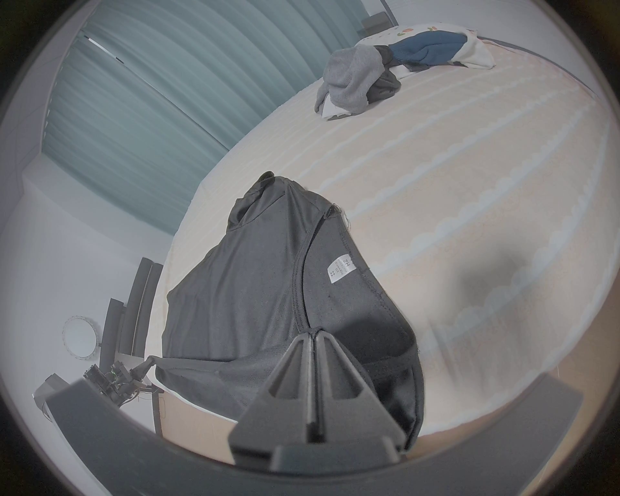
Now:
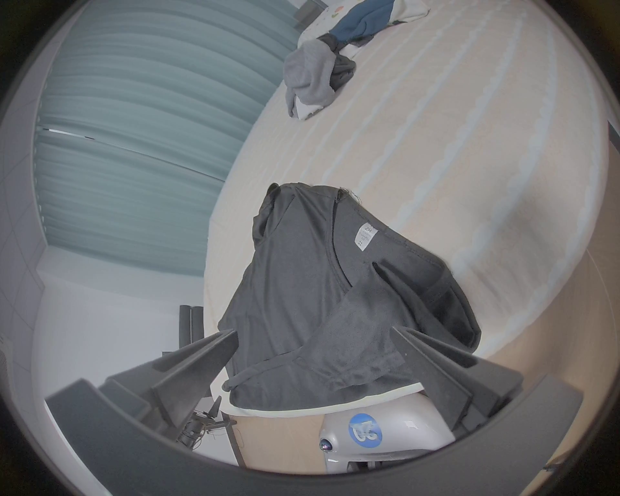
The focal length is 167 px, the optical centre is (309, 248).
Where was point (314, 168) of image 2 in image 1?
[316, 172]
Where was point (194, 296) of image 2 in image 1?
[159, 253]
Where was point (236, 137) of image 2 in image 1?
[257, 112]
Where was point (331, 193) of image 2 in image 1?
[322, 206]
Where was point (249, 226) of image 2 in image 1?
[230, 206]
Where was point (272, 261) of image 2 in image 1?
[238, 252]
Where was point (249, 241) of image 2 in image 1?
[224, 221]
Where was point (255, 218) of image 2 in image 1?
[238, 200]
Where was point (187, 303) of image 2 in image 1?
[150, 257]
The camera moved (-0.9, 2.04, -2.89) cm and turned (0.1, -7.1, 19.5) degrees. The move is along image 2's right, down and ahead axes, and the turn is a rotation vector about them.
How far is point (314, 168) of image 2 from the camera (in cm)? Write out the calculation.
Match in image 1: (316, 172)
Lens distortion: small
Without the rotation = (316, 172) rotated by (-0.1, 7.1, -19.5) degrees = (311, 171)
Disparity in x = 311 - 314 = -3 px, too small to triangulate
Estimated depth: about 30.3 cm
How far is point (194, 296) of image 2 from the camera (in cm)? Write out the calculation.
Match in image 1: (159, 253)
Lens distortion: too large to triangulate
Estimated depth: about 211.8 cm
